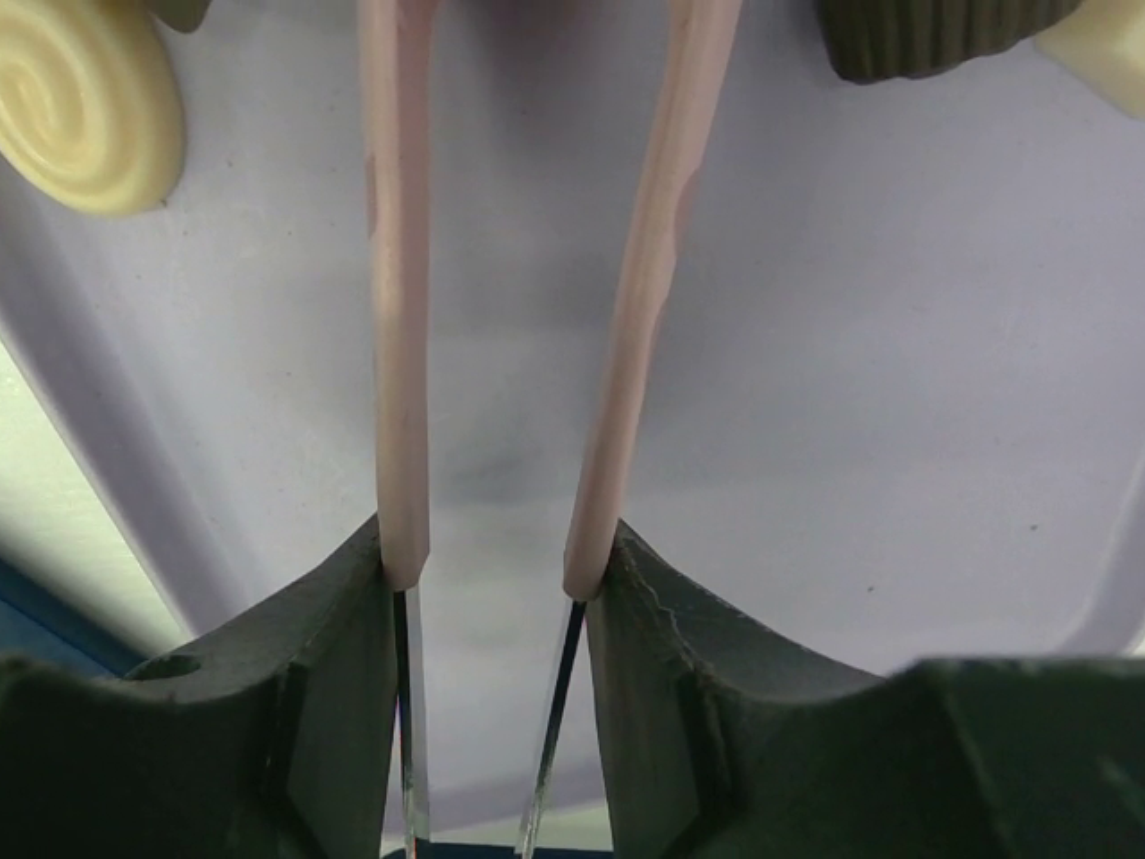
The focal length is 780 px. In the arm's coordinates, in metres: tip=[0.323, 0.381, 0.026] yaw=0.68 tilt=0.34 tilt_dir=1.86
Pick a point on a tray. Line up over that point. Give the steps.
Tray: pixel (956, 374)
Where the gripper would land: (486, 478)
Error right in the picture ≈ 0.095 m
Error up in the picture ≈ 0.019 m
Picture right, in the arm's axes = (cos(yaw), sin(yaw)) = (cos(0.68), sin(0.68)) = (0.778, 0.629)
Picture up, in the arm's axes = (-sin(yaw), cos(yaw)) = (-0.629, 0.778)
Move = error right · picture right + error up · picture up = 0.095 · (0.778, 0.629) + 0.019 · (-0.629, 0.778) = (0.062, 0.075) m
Target = tip + move = (0.323, 0.381) + (0.062, 0.075) = (0.385, 0.456) m
Length of the move = √(0.062² + 0.075²) = 0.097 m
Lined up to begin with (within 0.02 m)? 0.097 ≥ 0.02, so no
